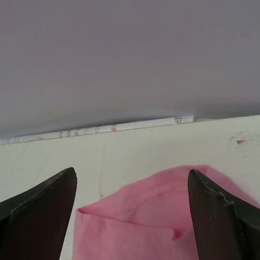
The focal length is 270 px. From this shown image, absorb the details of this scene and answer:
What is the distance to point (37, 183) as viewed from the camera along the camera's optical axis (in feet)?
0.99

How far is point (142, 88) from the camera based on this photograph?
0.716 feet

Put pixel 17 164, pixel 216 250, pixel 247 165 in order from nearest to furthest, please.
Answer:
pixel 216 250 → pixel 247 165 → pixel 17 164

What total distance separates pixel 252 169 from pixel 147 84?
0.340ft

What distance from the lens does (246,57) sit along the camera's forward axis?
6.61 inches

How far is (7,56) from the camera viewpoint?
200 mm

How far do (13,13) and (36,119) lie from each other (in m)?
0.15

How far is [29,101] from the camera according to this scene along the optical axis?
0.26 metres

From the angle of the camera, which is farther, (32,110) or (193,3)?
(32,110)

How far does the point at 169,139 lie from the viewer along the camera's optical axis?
241 mm

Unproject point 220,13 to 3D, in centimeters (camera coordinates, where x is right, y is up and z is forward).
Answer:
(4.7, 6.0, 13.9)

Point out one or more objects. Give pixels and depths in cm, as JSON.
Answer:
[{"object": "back wall", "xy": [142, 47], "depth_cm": 17.2}]

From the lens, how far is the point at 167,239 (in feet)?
0.67

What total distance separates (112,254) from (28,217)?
0.499ft

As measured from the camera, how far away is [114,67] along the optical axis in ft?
0.65

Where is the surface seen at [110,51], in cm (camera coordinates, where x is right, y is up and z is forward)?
(-1.3, 5.2, 18.0)

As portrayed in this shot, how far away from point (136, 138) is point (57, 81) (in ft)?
0.29

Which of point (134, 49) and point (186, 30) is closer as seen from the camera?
point (186, 30)
